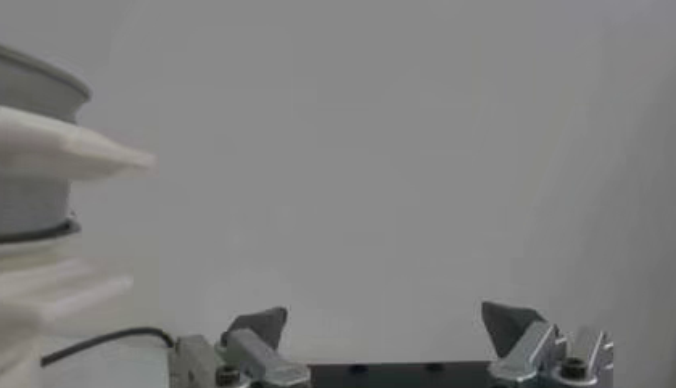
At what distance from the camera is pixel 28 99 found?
0.223 m

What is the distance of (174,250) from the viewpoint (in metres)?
0.569

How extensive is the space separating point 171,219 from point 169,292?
7.6 centimetres

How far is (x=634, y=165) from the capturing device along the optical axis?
57.4 centimetres

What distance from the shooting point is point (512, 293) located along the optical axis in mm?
572

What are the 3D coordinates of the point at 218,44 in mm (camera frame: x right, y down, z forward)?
(-125, -157, 567)

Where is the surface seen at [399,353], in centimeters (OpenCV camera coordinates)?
(6.8, 17.3, 57.2)

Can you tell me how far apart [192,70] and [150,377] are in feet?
1.007

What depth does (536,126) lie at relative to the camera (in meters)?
0.573

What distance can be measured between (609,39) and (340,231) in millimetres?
368

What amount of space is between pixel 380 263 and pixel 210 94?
25.4 cm

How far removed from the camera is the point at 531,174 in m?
0.573

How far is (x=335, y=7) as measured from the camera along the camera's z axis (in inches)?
22.36

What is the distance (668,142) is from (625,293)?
17.8cm

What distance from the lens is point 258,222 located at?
0.569 m

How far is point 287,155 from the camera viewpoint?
0.569m

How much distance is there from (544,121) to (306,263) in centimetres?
30.3

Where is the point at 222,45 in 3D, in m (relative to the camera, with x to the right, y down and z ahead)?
(-0.120, -0.155, 0.567)
